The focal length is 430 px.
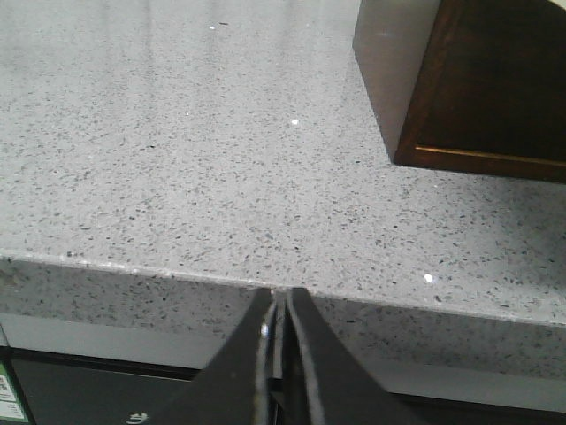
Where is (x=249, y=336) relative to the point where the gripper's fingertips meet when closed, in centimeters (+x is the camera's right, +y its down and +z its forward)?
(-0.6, -0.5, -3.0)

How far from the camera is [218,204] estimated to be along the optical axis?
0.744ft

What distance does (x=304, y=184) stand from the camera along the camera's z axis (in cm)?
25.0

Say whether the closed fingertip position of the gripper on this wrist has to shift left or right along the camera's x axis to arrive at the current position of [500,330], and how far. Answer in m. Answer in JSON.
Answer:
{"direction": "right", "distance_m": 0.092}

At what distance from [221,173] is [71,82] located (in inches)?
6.47

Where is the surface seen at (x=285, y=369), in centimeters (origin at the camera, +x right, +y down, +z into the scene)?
(0.0, 4.3, 10.8)

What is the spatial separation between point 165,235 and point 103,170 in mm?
67

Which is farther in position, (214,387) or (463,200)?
(463,200)

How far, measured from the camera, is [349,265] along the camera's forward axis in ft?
0.656

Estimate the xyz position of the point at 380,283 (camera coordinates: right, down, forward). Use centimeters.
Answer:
(4.3, 3.9, 19.3)

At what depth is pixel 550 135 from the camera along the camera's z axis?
0.862 ft

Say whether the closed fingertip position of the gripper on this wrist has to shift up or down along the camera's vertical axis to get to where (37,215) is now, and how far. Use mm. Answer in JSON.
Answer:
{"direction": "up", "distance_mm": 23}

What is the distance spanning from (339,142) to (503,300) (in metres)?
0.145

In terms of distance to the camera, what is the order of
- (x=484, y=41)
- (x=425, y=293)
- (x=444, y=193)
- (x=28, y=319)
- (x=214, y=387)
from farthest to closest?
(x=444, y=193), (x=484, y=41), (x=28, y=319), (x=425, y=293), (x=214, y=387)

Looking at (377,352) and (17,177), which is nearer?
(377,352)

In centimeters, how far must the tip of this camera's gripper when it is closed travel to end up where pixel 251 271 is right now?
7.6

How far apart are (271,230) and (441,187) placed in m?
0.112

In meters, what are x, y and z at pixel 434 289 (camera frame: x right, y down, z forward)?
(0.067, 0.042, 0.193)

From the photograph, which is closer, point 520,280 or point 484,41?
point 520,280

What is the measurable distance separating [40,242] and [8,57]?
0.796 ft

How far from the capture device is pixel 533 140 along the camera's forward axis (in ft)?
0.872

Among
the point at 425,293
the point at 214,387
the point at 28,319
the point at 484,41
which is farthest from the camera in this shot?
the point at 484,41

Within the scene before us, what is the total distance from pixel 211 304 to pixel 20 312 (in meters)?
0.091

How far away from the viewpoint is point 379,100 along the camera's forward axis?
33.1cm

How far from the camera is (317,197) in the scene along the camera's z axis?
0.788 ft

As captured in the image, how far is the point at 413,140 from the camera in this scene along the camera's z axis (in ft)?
0.878

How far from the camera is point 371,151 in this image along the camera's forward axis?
28.9cm
